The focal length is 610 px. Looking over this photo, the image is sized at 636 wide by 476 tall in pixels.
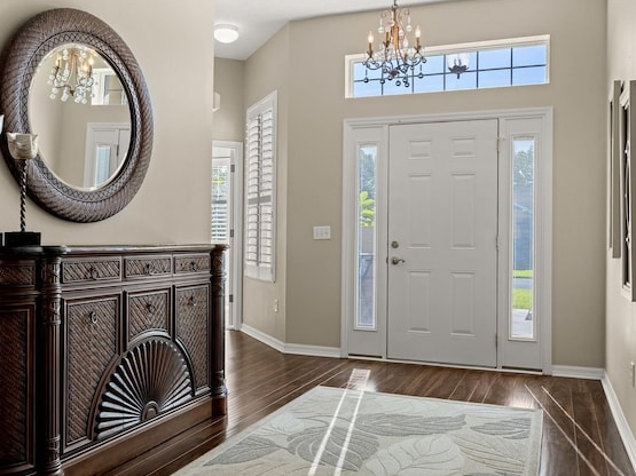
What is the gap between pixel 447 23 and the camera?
5155 mm

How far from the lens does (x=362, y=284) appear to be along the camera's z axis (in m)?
5.43

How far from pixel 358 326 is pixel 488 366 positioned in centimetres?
116

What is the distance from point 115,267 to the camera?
9.33ft

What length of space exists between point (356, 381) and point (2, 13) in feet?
10.6

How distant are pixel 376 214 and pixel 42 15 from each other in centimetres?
322

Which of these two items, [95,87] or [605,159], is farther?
[605,159]

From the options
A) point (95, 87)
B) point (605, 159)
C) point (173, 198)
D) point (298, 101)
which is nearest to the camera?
point (95, 87)

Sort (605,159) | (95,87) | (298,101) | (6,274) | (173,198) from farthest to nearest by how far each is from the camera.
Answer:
1. (298,101)
2. (605,159)
3. (173,198)
4. (95,87)
5. (6,274)

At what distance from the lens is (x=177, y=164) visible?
3.77 m

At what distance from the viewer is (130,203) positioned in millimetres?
3380

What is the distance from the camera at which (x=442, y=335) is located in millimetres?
5132

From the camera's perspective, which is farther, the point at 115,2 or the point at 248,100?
the point at 248,100

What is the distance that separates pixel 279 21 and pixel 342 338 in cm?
297

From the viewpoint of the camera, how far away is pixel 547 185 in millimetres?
4824

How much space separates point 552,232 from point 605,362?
1050 millimetres

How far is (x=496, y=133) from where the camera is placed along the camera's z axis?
4.98m

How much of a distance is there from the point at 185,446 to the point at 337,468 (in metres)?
0.82

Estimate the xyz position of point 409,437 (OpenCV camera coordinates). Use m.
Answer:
(0.49, 1.06, 3.24)

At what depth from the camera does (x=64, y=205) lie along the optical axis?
290 cm

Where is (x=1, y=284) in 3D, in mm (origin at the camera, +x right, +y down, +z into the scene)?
(-1178, 173, 2283)

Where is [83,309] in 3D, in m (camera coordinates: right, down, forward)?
(-1.01, 0.31, 2.64)
